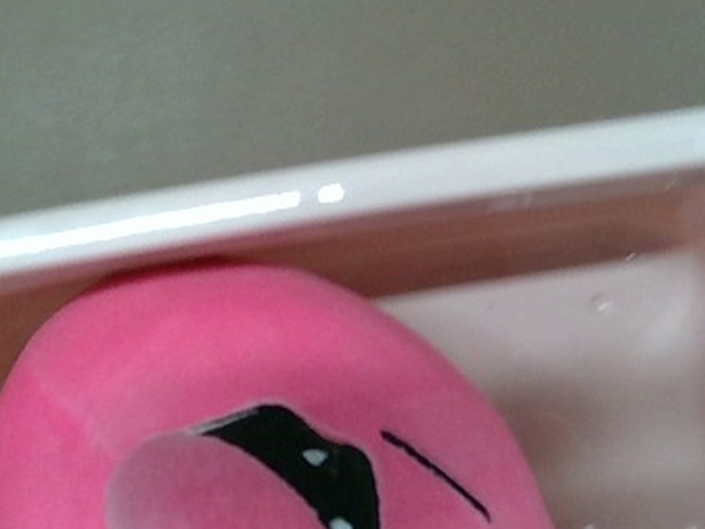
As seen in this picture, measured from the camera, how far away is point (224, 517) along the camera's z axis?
0.129 meters

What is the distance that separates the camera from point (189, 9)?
0.334 metres

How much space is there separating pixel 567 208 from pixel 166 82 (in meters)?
0.168

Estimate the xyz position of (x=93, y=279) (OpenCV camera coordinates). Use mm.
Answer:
(-71, 4, 222)

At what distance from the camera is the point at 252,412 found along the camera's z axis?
16.4 cm

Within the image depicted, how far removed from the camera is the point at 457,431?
19.9 cm

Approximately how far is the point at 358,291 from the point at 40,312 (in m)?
0.125

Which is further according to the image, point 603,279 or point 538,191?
point 603,279

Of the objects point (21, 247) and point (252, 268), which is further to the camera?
point (252, 268)

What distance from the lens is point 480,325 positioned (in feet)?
1.114

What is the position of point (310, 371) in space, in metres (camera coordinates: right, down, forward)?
(-0.010, 0.027, 0.200)

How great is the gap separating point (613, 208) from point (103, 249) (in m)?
0.200

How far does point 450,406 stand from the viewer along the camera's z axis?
202 millimetres

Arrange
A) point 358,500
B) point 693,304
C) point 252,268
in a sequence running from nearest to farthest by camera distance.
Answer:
point 358,500 < point 252,268 < point 693,304

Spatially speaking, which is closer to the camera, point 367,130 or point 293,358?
point 293,358

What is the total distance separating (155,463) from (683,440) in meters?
0.271

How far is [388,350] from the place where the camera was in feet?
0.679

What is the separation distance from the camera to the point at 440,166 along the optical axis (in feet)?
0.625

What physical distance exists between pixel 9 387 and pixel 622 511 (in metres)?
0.258

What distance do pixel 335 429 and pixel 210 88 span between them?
0.614 feet

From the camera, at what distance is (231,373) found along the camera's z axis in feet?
0.644

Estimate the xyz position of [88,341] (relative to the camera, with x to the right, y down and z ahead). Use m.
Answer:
(-0.065, 0.019, 0.198)

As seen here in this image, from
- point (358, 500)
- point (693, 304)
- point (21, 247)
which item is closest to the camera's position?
point (358, 500)
